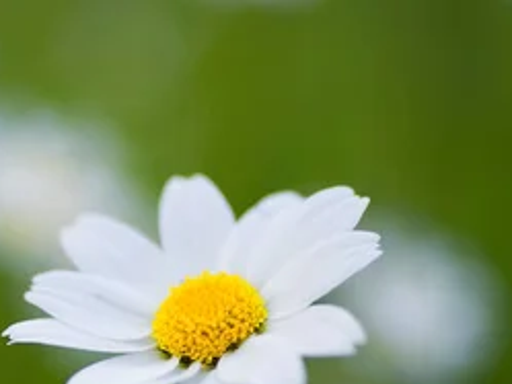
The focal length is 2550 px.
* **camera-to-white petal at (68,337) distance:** 10.9 inches.
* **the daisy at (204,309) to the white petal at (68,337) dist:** 0.6 inches.
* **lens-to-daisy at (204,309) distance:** 11.1 inches.
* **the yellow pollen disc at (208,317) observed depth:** 11.0 inches.
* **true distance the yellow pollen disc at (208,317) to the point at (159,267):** 0.7 inches.
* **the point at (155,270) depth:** 11.7 inches.
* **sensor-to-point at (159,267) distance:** 11.7 inches.
